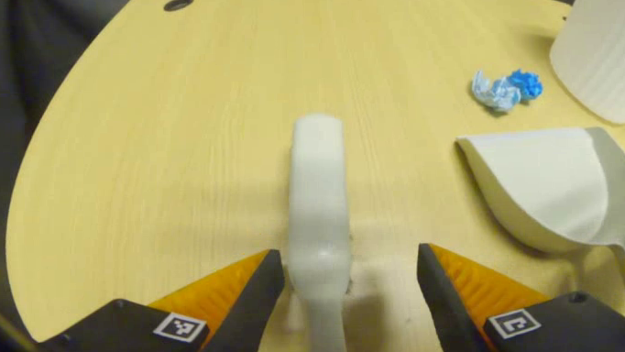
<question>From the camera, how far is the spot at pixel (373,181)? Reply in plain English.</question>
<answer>24.8cm, roughly.</answer>
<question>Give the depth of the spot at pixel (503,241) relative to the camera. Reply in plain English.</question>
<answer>Roughly 21.1cm from the viewpoint.</answer>
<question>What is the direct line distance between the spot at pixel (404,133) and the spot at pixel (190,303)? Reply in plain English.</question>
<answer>Roughly 24.4cm in a straight line.</answer>
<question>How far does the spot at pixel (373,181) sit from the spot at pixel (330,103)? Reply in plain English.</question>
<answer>About 10.4cm, straight-line.</answer>
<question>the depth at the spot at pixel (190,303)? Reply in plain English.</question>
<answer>The spot at pixel (190,303) sits about 10.2cm away.</answer>
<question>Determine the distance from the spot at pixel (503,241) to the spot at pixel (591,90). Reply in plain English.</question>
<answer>About 27.9cm.</answer>
